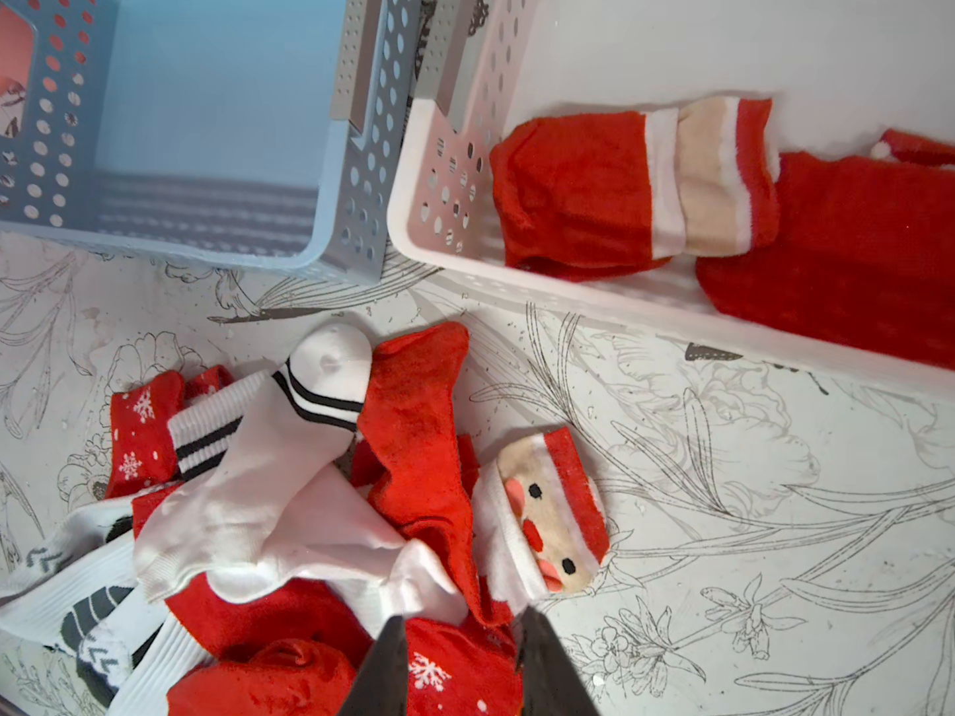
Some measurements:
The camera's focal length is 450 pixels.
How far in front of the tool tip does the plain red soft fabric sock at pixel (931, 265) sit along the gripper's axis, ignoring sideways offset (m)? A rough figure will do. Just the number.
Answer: 0.13
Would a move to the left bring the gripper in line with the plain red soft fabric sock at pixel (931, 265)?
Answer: no
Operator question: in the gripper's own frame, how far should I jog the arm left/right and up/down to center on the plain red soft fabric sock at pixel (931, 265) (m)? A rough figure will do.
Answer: right by 0.20 and up by 0.05
